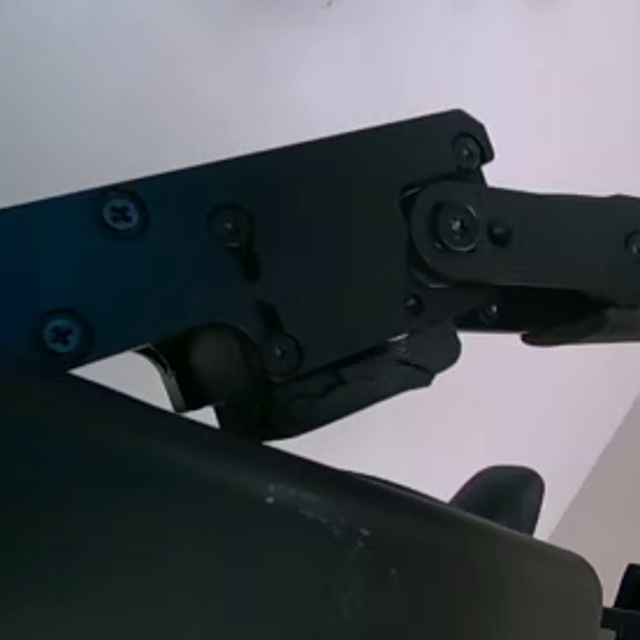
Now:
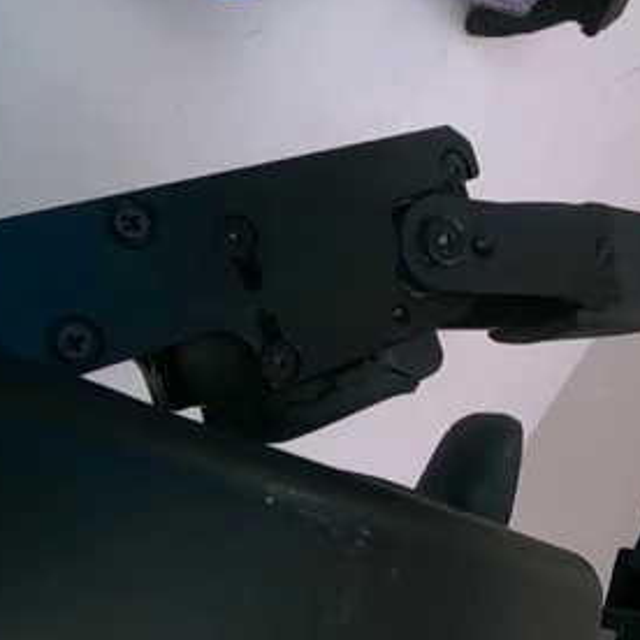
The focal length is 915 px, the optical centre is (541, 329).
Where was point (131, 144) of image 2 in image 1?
[209, 115]
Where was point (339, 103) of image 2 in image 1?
[415, 77]
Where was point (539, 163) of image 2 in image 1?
[619, 144]
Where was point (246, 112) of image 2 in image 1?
[323, 84]
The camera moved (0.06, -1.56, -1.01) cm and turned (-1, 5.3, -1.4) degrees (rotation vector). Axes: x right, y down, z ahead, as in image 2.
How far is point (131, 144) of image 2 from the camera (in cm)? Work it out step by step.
In image 1: (209, 115)
Lens distortion: small
Corrected for the turn = (209, 115) rotated by (1, -5.3, 1.4) degrees = (114, 80)
Disparity in y = 80 - 144 = -64 px
Pixels from centre = 80 - 329 = -249 px
Depth = (focal length × move down - pixels from centre × move ahead) / disparity = (915 × (-1.56) - (-249) × (-1.01)) / (-64) = (-1427.4 - 251.49) / (-64) = -1678.89 / (-64) = 26.2 cm
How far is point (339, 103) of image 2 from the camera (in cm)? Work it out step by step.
In image 1: (415, 77)
Lens distortion: small
Corrected for the turn = (415, 77) rotated by (1, -5.3, 1.4) degrees = (333, 51)
Disparity in y = 51 - 103 = -52 px
Pixels from centre = 51 - 329 = -278 px
Depth = (focal length × move down - pixels from centre × move ahead) / disparity = (915 × (-1.56) - (-278) × (-1.01)) / (-52) = (-1427.4 - 280.78) / (-52) = -1708.18 / (-52) = 32.8 cm
